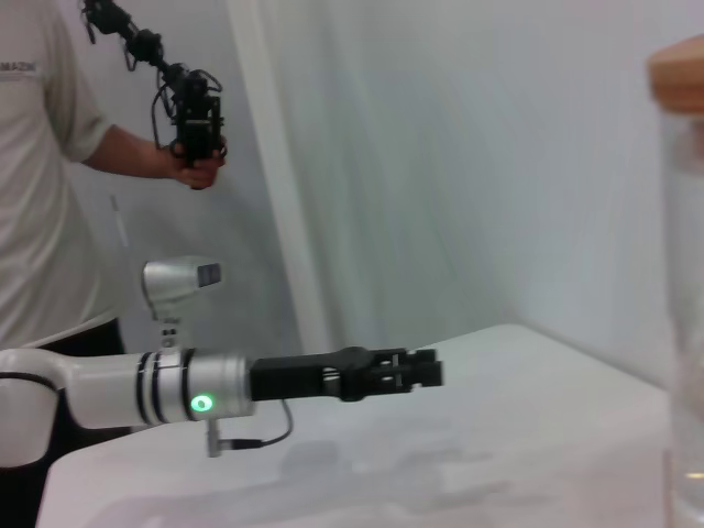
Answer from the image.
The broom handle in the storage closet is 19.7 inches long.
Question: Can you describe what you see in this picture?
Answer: A white robot arm with a black gripper reaches over a white table while a person in a light T-shirt stands behind it holding a black device, and part of a clear container with a wooden lid shows on the right.

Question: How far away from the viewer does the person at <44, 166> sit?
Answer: 44.2 inches

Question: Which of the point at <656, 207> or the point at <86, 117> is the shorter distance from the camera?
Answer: The point at <656, 207>

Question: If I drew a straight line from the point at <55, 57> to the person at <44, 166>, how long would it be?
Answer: 8.0 inches

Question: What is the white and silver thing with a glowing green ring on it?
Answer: A robot arm

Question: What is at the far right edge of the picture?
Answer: A clear container with a wooden lid

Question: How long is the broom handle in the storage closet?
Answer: 19.7 inches

